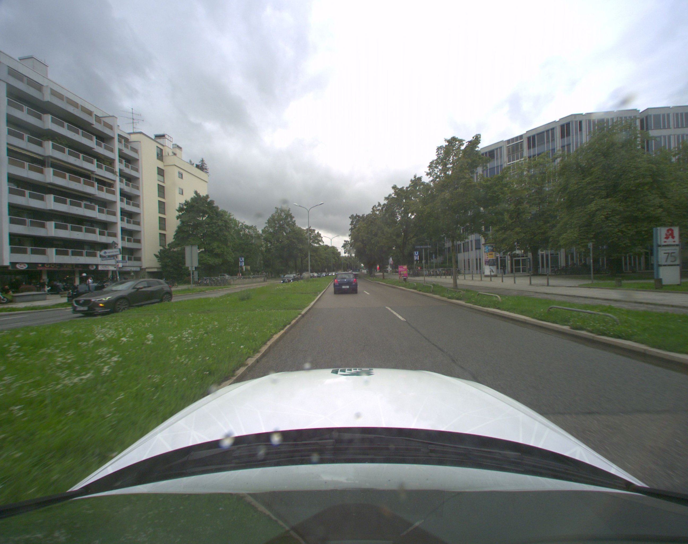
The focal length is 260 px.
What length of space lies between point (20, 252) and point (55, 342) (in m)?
34.3

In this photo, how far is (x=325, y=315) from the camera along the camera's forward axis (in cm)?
918

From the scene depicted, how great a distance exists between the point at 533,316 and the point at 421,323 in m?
3.17

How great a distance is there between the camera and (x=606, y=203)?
19.2 metres

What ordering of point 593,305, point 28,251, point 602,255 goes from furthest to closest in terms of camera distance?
point 28,251
point 602,255
point 593,305

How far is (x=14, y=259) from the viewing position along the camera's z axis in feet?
81.2

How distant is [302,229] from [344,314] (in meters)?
64.9

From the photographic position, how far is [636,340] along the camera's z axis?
479cm

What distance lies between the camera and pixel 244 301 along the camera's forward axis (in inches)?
484

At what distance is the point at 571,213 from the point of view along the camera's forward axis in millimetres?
23189

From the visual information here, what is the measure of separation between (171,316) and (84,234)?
33.7 metres

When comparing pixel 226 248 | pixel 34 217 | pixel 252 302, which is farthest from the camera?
pixel 226 248

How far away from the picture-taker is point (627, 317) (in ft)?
21.1

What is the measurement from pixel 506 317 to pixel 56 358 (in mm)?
9995

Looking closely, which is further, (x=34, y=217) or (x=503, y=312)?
(x=34, y=217)

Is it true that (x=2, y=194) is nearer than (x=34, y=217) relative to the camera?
Yes

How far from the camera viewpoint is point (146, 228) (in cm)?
4202

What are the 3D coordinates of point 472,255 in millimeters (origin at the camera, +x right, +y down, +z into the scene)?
(24000, -2904, 50129)

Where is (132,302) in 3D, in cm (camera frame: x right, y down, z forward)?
(-1010, 146, 1200)

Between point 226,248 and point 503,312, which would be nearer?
point 503,312

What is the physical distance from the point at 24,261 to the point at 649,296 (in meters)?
45.9

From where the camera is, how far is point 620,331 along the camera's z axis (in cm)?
512

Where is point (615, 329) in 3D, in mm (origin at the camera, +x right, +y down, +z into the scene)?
(5408, 1176, 5210)
